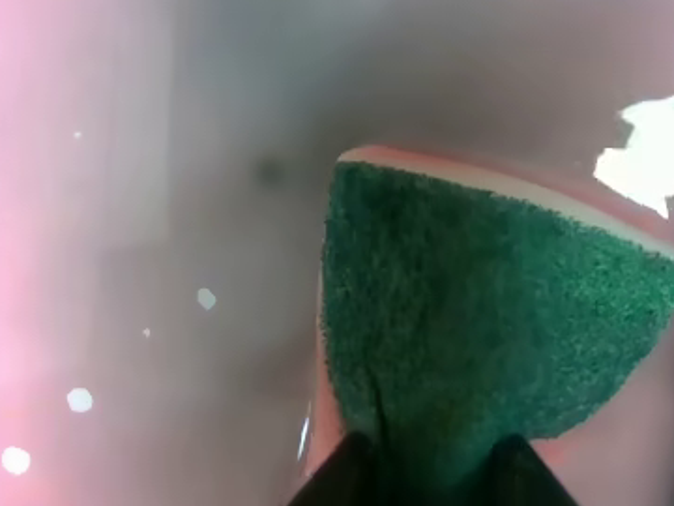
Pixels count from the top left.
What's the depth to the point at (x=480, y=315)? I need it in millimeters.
Roughly 82 mm from the viewpoint.

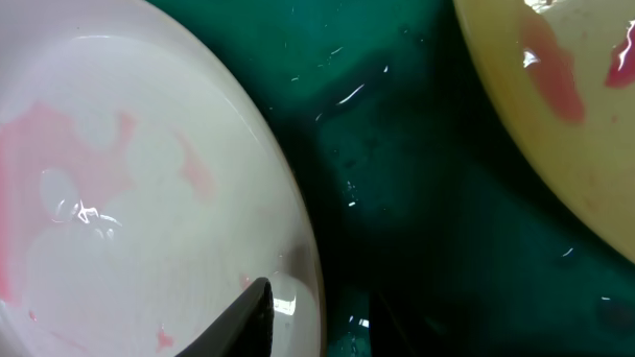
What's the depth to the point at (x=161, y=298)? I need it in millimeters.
Roughly 120 mm from the viewpoint.

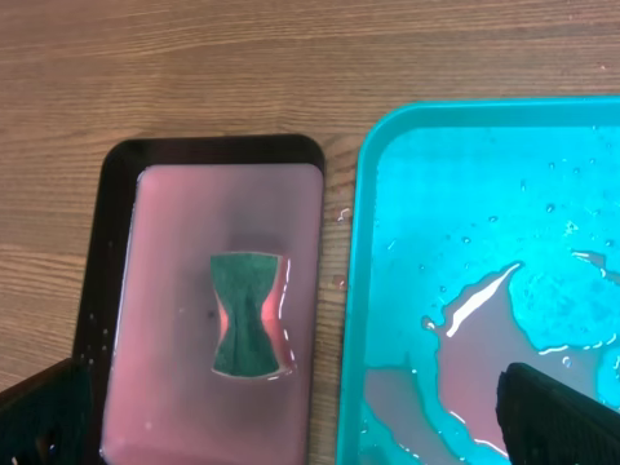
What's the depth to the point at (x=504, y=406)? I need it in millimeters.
Roughly 96 mm from the viewpoint.

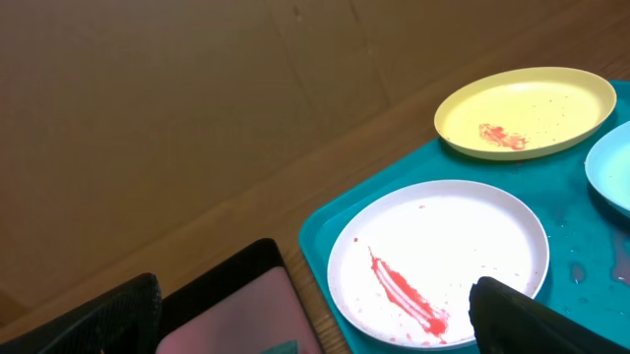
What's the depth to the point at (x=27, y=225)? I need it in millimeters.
Roughly 563 mm from the viewpoint.

